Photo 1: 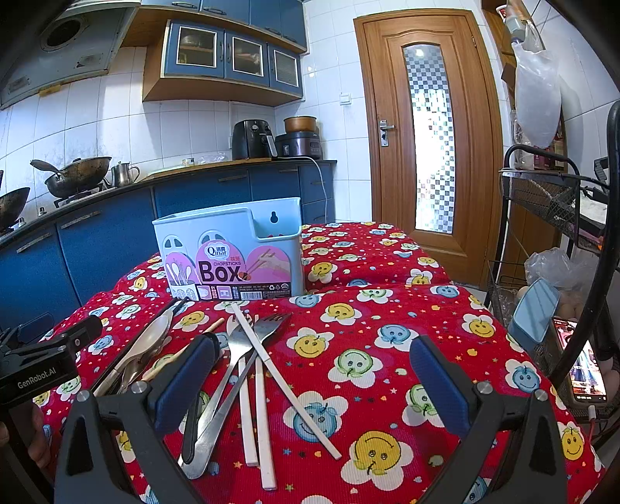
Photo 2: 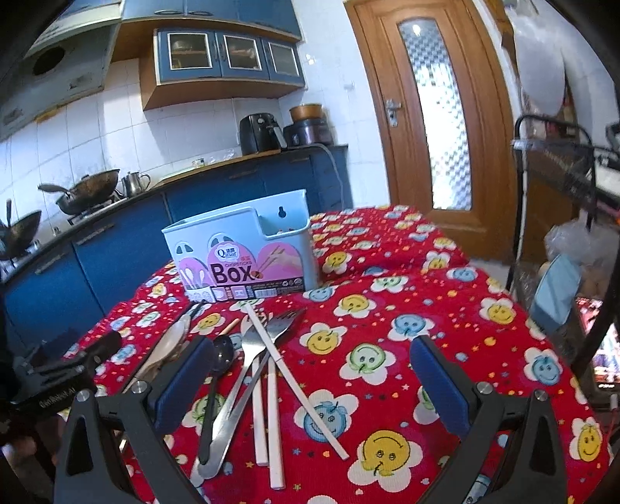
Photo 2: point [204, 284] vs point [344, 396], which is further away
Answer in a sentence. Point [204, 284] is farther.
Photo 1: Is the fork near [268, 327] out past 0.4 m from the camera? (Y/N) N
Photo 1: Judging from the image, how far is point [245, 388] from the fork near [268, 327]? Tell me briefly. ~0.061 m
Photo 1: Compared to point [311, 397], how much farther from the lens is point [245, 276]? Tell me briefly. Roughly 0.126 m.
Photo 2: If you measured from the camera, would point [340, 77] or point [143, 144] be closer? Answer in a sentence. Point [143, 144] is nearer the lens.
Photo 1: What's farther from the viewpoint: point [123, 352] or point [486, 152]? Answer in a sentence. Point [486, 152] is further away.
